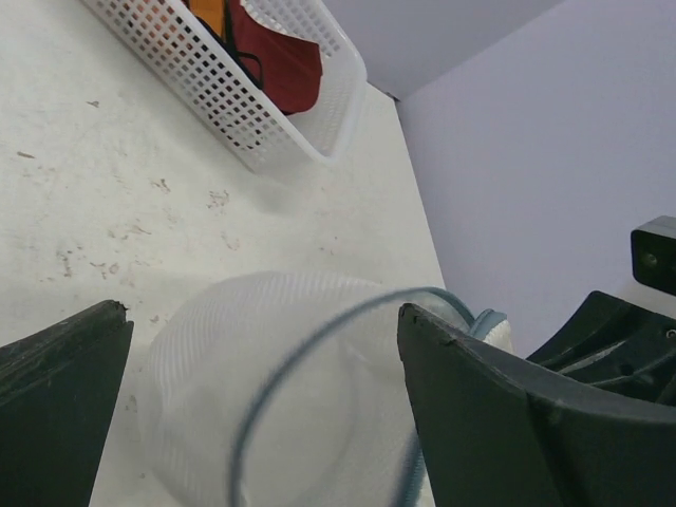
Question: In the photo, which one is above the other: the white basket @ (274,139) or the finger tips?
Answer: the white basket @ (274,139)

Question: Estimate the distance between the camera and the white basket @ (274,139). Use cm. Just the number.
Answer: 47.5

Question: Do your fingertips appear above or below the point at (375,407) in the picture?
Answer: above

